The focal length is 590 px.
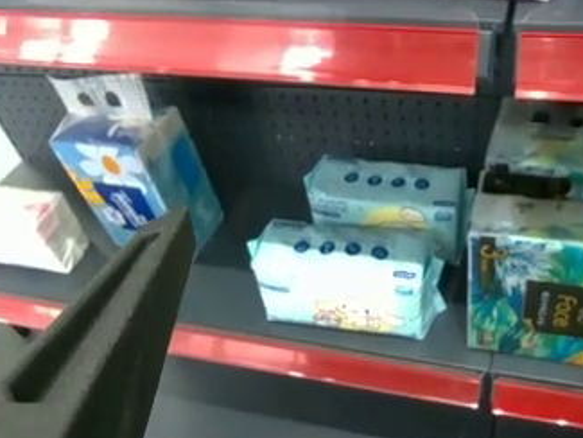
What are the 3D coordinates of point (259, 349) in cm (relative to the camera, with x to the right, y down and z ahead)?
(-3.6, 15.6, 71.0)

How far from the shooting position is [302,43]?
40.6 centimetres

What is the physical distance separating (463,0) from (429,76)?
2.35 inches

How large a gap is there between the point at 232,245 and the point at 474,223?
0.41m

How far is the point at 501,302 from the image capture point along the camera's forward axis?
0.56 metres

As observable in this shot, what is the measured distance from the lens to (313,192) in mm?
746

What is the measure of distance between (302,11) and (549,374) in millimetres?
446

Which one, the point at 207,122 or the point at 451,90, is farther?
the point at 207,122

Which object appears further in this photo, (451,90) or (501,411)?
(501,411)

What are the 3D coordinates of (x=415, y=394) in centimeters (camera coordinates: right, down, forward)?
(14.0, 19.7, 64.1)

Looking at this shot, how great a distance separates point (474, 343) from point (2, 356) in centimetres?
145.8

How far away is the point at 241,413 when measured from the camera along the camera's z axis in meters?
1.07

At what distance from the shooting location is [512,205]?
20.49 inches

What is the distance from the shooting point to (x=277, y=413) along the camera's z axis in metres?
1.05

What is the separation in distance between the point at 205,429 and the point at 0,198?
504mm

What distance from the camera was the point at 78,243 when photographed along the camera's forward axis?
2.950 ft

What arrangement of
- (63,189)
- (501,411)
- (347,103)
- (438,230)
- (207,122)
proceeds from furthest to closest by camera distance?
(63,189) > (207,122) > (347,103) > (438,230) > (501,411)

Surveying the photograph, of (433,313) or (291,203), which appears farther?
(291,203)

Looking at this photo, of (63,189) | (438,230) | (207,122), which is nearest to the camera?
(438,230)

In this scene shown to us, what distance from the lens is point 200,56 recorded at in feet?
1.45

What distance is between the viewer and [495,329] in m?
0.60

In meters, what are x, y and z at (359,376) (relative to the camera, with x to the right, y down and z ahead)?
(0.079, 0.178, 0.657)

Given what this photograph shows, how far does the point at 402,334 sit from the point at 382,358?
0.116 ft
